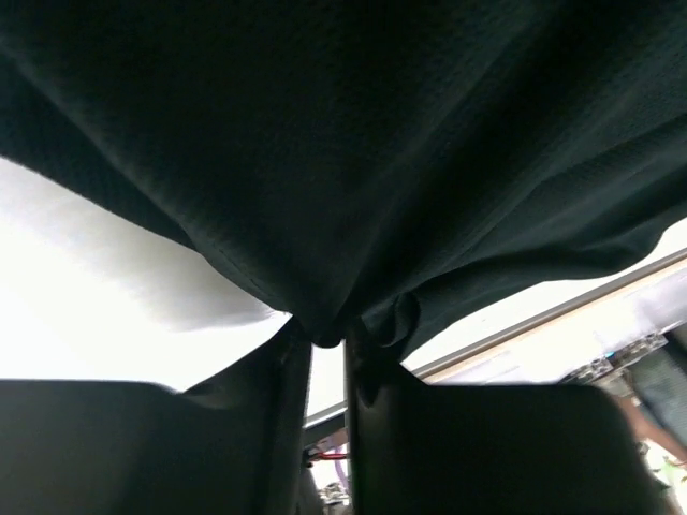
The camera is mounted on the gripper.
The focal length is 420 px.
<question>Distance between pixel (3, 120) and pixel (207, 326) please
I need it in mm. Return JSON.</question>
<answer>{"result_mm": 85}</answer>
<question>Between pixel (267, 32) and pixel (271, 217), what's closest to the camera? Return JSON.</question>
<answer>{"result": "pixel (267, 32)"}</answer>
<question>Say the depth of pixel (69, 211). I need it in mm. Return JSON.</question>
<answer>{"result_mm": 80}</answer>
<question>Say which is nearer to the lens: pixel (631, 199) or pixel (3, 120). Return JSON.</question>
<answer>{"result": "pixel (3, 120)"}</answer>
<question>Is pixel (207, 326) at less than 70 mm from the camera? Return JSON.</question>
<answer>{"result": false}</answer>
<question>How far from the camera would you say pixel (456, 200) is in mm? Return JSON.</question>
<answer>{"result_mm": 113}</answer>
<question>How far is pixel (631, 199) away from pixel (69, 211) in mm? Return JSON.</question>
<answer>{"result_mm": 201}</answer>
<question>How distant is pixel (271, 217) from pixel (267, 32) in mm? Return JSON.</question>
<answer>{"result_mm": 40}</answer>
